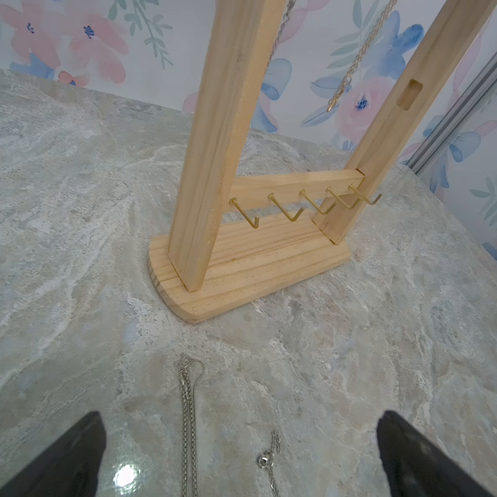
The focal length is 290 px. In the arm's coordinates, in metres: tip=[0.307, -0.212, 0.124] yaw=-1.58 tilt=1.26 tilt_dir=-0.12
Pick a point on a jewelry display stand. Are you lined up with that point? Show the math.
Jewelry display stand: pixel (205, 268)
Going straight down, the gripper lands at: (178, 482)
Gap right in the picture ≈ -0.006 m, after correcting for the viewing angle (in raw pixels, the point is right of the landing spot)
Gap up in the picture ≈ 0.125 m
Picture right, in the arm's axes = (cos(yaw), sin(yaw)) = (cos(-1.58), sin(-1.58)) = (-0.009, -1.000)
Picture up, in the arm's axes = (-sin(yaw), cos(yaw)) = (1.000, -0.009)
Move = gap right * picture right + gap up * picture up = -0.006 * (-0.009, -1.000) + 0.125 * (1.000, -0.009) = (0.125, 0.005) m
New position = tip + move = (0.307, -0.212) + (0.125, 0.005) = (0.432, -0.207) m
Length of the move = sqrt(0.125^2 + 0.005^2) = 0.125 m
Lined up (within 0.02 m)? 0.125 >= 0.02, so no
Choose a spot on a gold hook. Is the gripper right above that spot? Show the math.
Gold hook: pixel (270, 196)
Going straight down, the gripper lands at: (178, 482)
Gap right in the picture ≈ 0.031 m
Gap up in the picture ≈ 0.169 m
Picture right, in the arm's axes = (cos(yaw), sin(yaw)) = (cos(-1.58), sin(-1.58)) = (-0.009, -1.000)
Picture up, in the arm's axes = (-sin(yaw), cos(yaw)) = (1.000, -0.009)
Move = gap right * picture right + gap up * picture up = 0.031 * (-0.009, -1.000) + 0.169 * (1.000, -0.009) = (0.169, -0.033) m
New position = tip + move = (0.307, -0.212) + (0.169, -0.033) = (0.476, -0.245) m
Length of the move = sqrt(0.169^2 + (-0.033)^2) = 0.172 m
Lined up (within 0.02 m)? 0.172 >= 0.02, so no
